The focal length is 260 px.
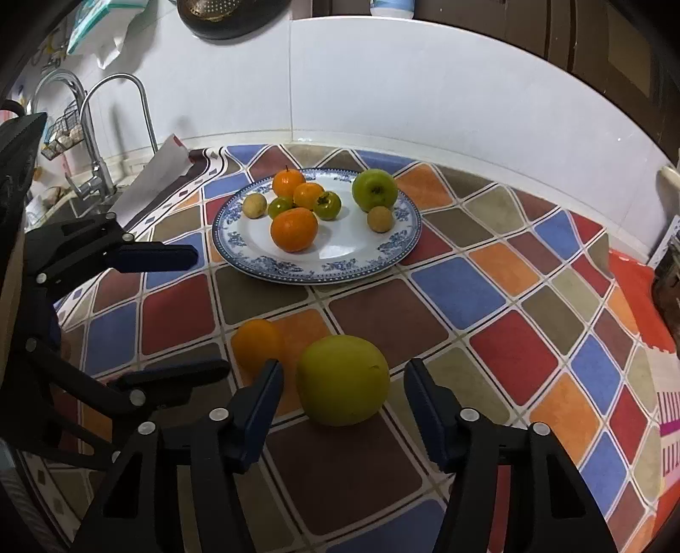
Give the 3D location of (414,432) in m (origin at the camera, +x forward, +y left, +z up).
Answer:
(0.134, -0.041, -0.082)

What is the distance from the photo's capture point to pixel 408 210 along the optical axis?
0.27 metres

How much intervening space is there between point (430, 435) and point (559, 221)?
373mm

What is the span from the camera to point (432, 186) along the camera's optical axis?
1.016 feet

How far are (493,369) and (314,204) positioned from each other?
221mm

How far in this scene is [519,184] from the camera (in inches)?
11.39

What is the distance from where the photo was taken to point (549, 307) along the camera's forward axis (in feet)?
0.66

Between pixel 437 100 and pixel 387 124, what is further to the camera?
pixel 387 124

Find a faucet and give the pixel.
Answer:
(88, 130)

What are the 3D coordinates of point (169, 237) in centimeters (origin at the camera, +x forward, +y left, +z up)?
(25.4, 20.5, 6.5)

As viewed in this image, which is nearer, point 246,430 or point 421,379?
point 246,430

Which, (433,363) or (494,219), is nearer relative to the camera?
(433,363)

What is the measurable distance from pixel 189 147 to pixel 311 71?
27.9 cm

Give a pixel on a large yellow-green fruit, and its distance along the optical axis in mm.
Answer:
[342, 379], 115 mm

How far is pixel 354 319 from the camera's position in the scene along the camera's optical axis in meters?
0.19

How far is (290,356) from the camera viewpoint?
0.545 ft

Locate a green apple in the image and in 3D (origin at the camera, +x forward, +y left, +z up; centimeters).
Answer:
(375, 189), at (25.3, -3.2, 10.5)

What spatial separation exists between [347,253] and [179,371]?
6.65 inches

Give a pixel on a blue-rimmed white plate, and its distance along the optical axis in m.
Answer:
[361, 251], 0.227 m

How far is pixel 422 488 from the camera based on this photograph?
0.363ft

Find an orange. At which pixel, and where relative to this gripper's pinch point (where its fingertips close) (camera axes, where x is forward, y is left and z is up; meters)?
(257,345), offset (0.012, 0.050, 0.007)

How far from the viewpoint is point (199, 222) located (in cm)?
27.2
